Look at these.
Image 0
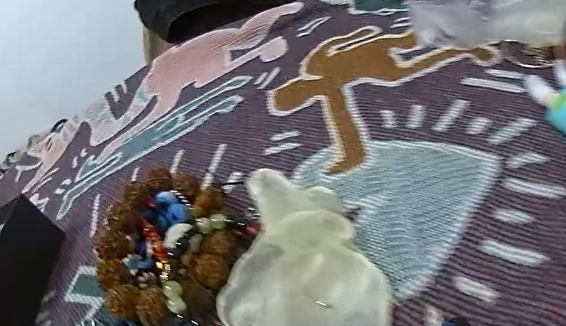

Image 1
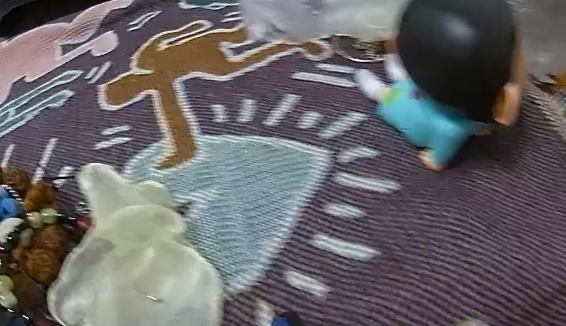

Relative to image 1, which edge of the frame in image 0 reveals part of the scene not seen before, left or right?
left
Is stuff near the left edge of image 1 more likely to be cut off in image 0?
no
